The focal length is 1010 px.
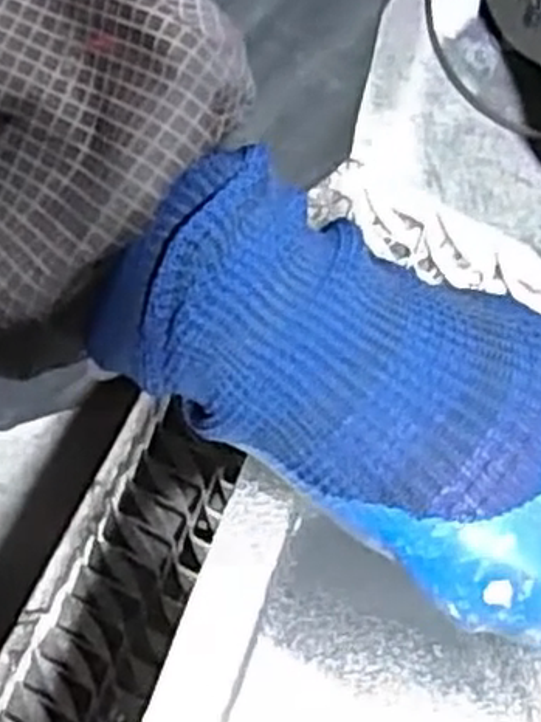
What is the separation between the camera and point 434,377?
0.650 ft

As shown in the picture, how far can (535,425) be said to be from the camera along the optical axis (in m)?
0.201

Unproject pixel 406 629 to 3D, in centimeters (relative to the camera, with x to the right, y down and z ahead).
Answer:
(3.4, 6.7, 25.9)

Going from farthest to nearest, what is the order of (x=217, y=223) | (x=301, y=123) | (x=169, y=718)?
(x=301, y=123)
(x=169, y=718)
(x=217, y=223)

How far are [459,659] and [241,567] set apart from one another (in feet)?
0.190

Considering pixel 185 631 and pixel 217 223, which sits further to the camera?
pixel 185 631

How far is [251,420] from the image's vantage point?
20.6cm

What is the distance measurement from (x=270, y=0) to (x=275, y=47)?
1.5 centimetres

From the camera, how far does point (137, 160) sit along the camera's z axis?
0.181 m

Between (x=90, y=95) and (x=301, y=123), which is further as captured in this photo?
(x=301, y=123)

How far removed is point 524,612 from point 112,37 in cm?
13.8

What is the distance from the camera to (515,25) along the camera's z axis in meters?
0.567

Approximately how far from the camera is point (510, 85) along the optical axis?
0.611m

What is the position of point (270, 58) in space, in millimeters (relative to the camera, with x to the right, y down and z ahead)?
(0, -82, 266)

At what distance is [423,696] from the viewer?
251 mm

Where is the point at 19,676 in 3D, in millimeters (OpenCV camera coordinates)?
(-94, 118, 400)

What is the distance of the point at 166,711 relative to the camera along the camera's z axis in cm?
24.6

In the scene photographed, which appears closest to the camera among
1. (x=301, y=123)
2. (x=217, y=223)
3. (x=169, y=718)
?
(x=217, y=223)

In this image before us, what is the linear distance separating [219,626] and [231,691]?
15mm

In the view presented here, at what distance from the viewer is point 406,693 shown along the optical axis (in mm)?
252

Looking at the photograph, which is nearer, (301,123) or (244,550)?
(244,550)

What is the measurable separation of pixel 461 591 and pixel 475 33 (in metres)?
0.485

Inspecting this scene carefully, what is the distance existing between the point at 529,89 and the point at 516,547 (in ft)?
1.525
